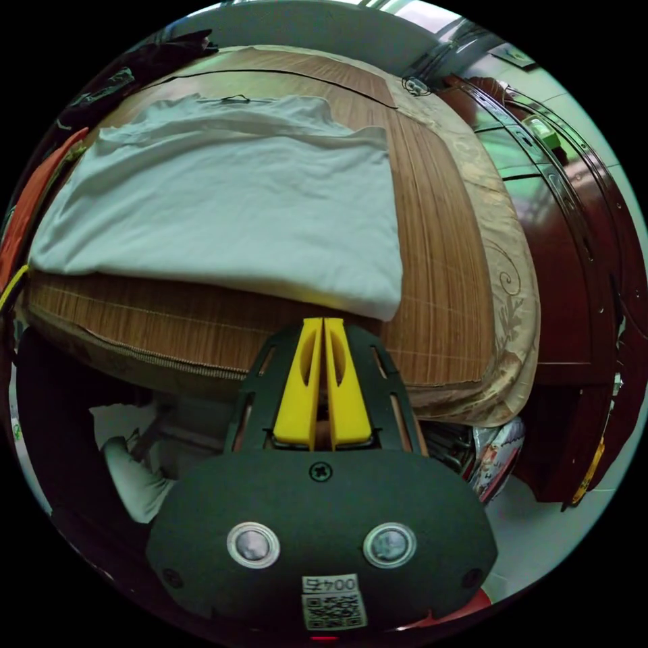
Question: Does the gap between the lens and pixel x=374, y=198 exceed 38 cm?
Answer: No

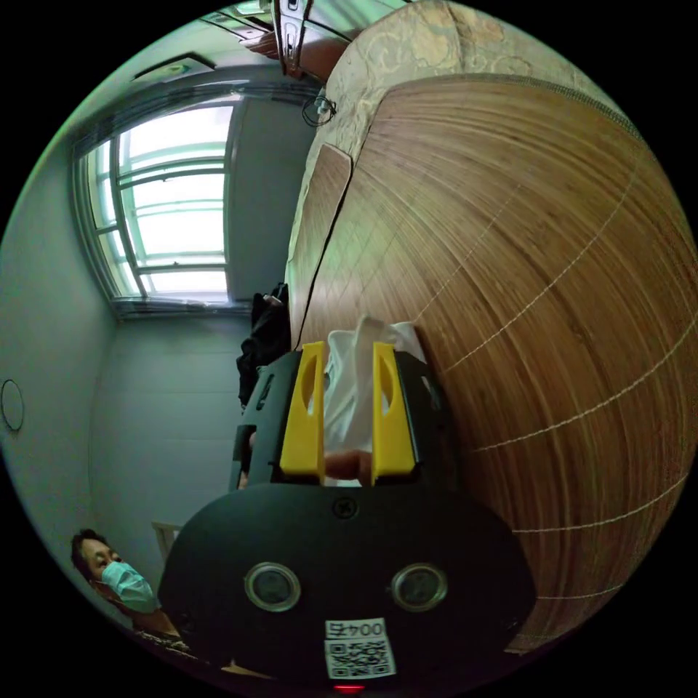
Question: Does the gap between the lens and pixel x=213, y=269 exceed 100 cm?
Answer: Yes

